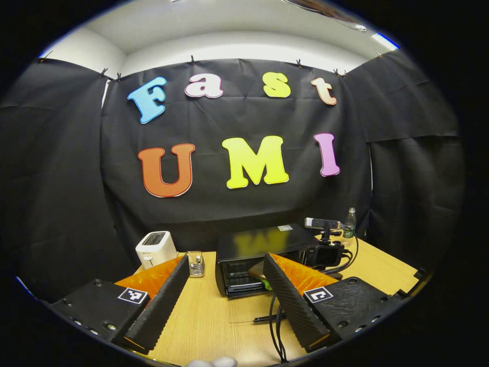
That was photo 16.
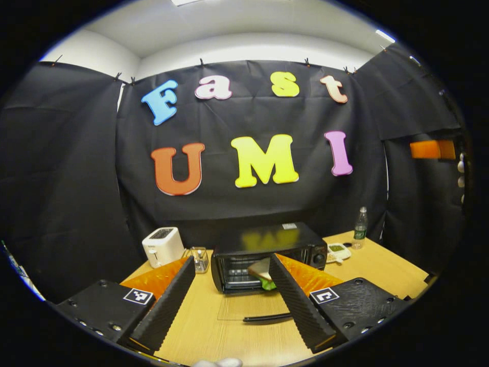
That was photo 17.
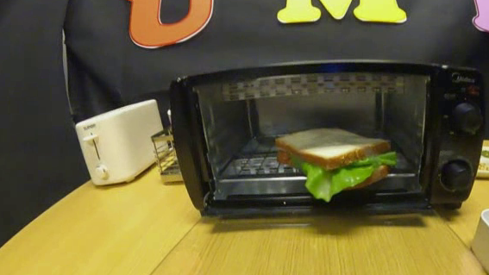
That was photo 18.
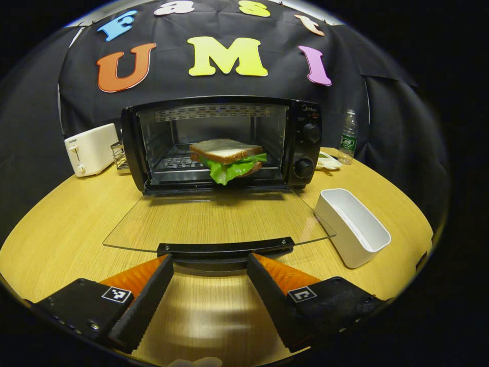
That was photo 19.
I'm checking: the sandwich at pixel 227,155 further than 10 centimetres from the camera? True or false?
true

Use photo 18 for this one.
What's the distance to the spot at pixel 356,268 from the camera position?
19.5 centimetres

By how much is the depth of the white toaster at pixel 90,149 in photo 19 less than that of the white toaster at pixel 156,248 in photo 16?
17.6 centimetres

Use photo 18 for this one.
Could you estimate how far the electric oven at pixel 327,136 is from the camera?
33.1 centimetres

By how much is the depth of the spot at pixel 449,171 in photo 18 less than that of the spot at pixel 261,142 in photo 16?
58.8 centimetres

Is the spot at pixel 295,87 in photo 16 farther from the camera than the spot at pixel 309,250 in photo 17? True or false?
true

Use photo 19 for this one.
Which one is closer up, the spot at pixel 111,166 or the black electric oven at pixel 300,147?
the black electric oven at pixel 300,147

